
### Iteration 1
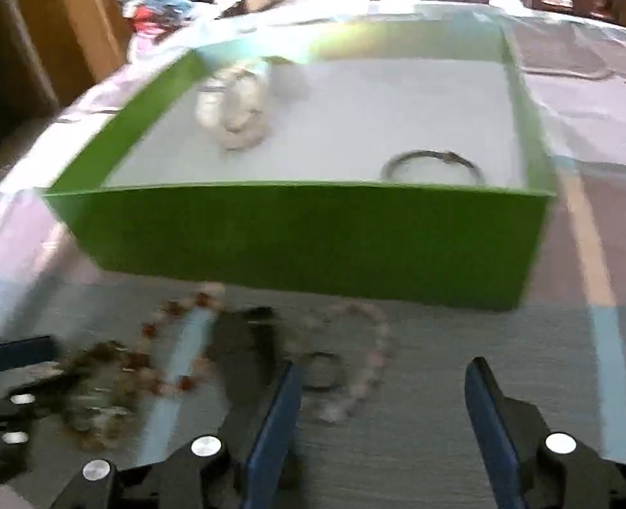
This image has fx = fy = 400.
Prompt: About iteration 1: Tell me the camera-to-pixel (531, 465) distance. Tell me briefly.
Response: 6.3 centimeters.


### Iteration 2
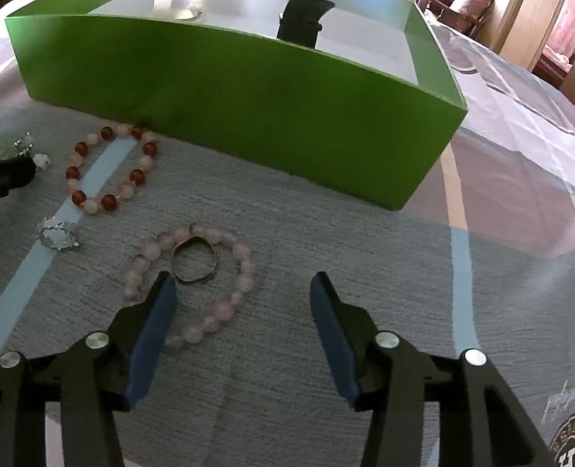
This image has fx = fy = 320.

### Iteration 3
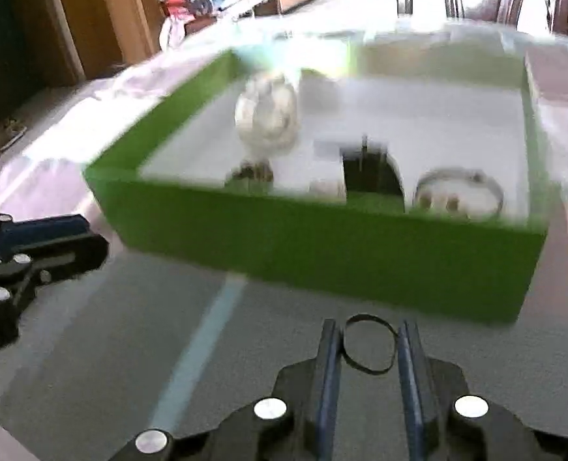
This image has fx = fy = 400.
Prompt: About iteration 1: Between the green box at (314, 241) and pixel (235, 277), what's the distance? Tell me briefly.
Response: The distance is about 6.3 centimeters.

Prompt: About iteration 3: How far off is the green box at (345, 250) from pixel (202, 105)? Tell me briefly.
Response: Close to 23.2 centimeters.

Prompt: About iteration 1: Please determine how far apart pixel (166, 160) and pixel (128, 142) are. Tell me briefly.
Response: It comes to 4.7 centimeters.

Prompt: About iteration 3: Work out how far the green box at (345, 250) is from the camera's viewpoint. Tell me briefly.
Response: Looks like 18.8 centimeters.

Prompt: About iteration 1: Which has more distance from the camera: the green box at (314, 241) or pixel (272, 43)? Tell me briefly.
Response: Pixel (272, 43) is further away.

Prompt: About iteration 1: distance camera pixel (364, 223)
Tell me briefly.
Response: It's about 15.2 centimeters away.

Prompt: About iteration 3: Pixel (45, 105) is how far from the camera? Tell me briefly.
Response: I'd say 345.8 centimeters.

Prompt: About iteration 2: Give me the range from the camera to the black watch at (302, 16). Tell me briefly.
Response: About 12.6 centimeters from the camera.

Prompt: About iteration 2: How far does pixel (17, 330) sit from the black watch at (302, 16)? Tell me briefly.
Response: That's roughly 19.8 centimeters.

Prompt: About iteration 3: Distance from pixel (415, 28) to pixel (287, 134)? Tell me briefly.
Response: 35.9 centimeters

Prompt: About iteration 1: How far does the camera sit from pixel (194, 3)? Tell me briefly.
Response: 254.7 centimeters.

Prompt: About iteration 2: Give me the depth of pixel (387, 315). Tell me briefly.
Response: Estimated at 14.0 centimeters.

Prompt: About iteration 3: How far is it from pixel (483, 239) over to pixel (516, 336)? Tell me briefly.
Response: ~6.9 centimeters

